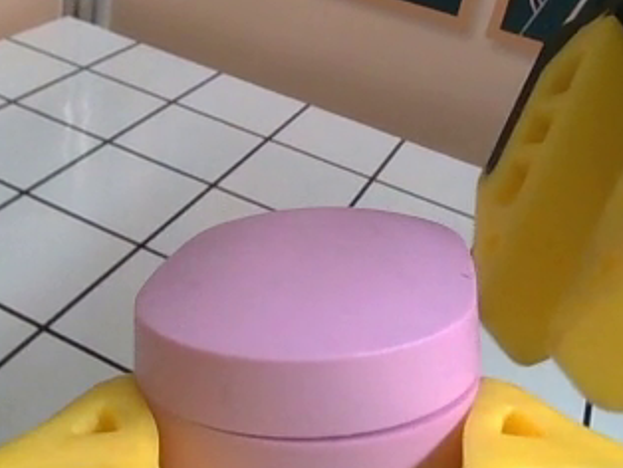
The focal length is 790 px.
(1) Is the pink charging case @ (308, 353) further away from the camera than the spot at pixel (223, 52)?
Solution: No.
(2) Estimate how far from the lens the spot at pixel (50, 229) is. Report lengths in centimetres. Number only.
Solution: 52.8
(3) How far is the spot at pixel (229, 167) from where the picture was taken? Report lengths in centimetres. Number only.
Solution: 64.0
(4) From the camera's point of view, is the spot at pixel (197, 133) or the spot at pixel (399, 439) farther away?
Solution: spot at pixel (197, 133)
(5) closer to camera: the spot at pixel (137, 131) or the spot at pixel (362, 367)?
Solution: spot at pixel (362, 367)
